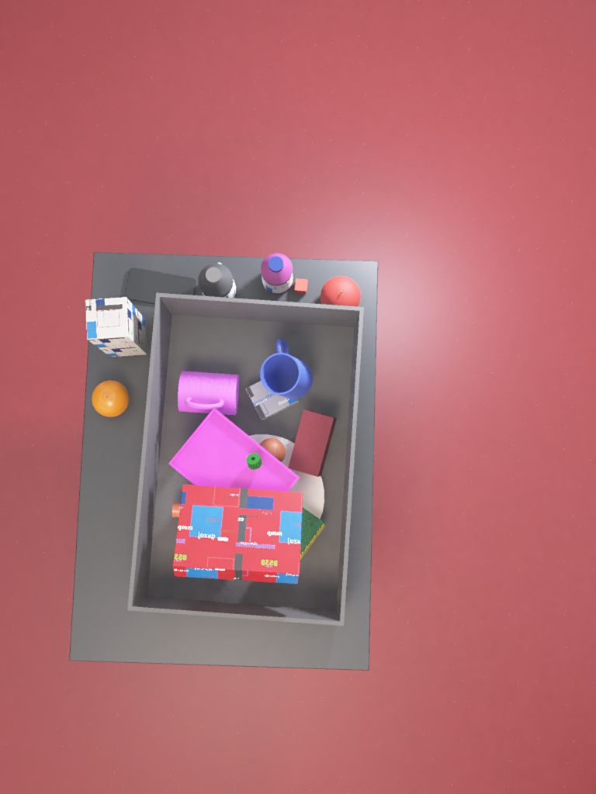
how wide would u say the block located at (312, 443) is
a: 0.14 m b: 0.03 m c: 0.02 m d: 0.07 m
d
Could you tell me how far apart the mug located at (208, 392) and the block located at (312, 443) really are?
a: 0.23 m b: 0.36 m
a
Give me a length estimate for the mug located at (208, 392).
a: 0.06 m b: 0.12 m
b
